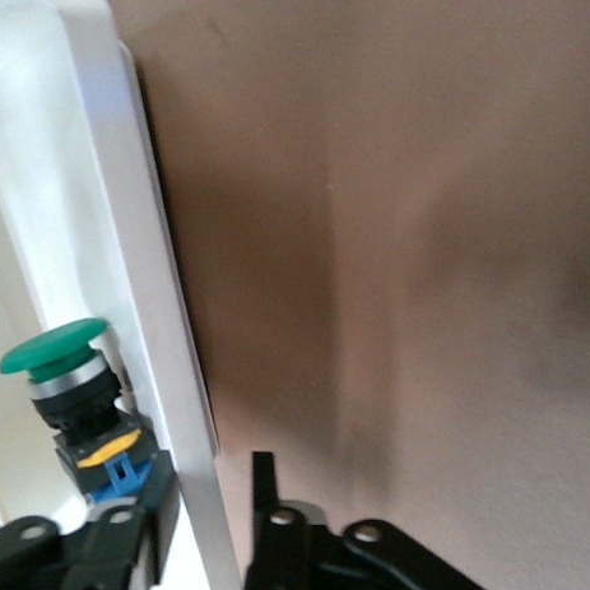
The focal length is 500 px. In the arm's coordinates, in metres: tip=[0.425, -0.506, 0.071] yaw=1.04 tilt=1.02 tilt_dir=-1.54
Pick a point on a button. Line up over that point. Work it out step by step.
Button: pixel (74, 381)
Spot straight below the gripper: (366, 403)
Error right in the picture ~ -0.072 m
Error up in the picture ~ 0.011 m
Picture right, in the arm's axes = (cos(yaw), sin(yaw)) = (cos(1.04), sin(1.04)) = (0.506, 0.862)
Picture up, in the arm's axes = (-sin(yaw), cos(yaw)) = (-0.862, 0.506)
Move = error right * picture right + error up * picture up = -0.072 * (0.506, 0.862) + 0.011 * (-0.862, 0.506) = (-0.046, -0.056) m
New position = tip + move = (0.425, -0.506) + (-0.046, -0.056) = (0.379, -0.562) m
Length of the move = sqrt((-0.046)**2 + (-0.056)**2) = 0.072 m
Already lined up (within 0.02 m)? 0.072 >= 0.02, so no
